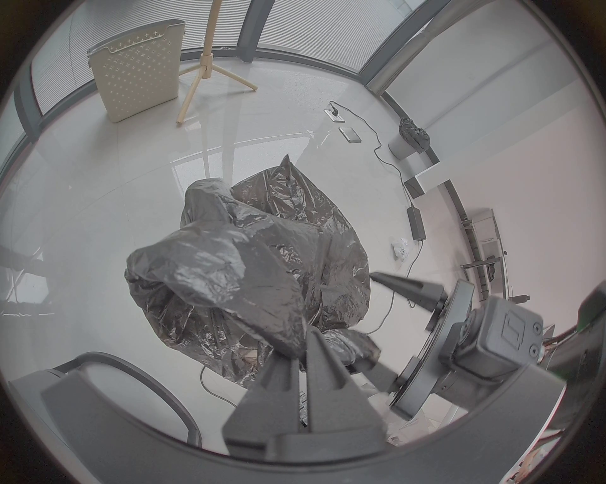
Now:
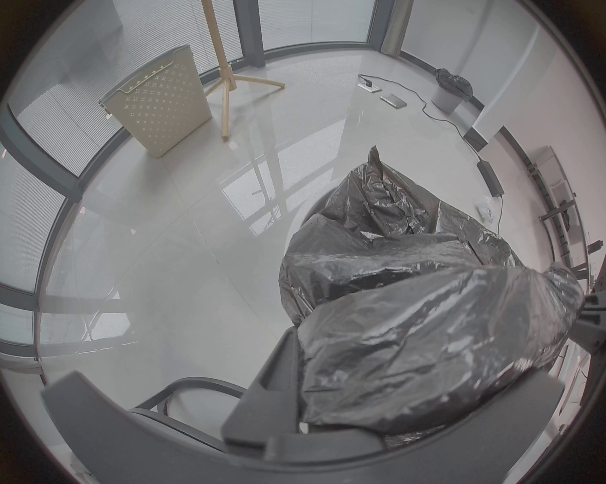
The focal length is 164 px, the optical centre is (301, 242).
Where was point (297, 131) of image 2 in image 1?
[246, 138]
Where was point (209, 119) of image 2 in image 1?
[173, 99]
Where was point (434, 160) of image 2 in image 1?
[365, 196]
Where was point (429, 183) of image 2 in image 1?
[352, 216]
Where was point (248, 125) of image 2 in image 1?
[205, 117]
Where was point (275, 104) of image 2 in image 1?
[239, 104]
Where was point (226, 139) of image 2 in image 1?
[179, 125]
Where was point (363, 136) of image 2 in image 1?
[306, 159]
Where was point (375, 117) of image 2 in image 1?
[325, 145]
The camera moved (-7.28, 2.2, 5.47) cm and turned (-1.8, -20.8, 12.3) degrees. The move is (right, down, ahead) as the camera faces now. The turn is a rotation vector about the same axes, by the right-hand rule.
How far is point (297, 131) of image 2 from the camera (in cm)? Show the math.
In image 1: (246, 138)
Lens distortion: too large to triangulate
Estimated depth ≈ 54.0 cm
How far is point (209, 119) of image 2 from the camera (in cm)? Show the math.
In image 1: (173, 99)
Lens distortion: too large to triangulate
Estimated depth ≈ 57.2 cm
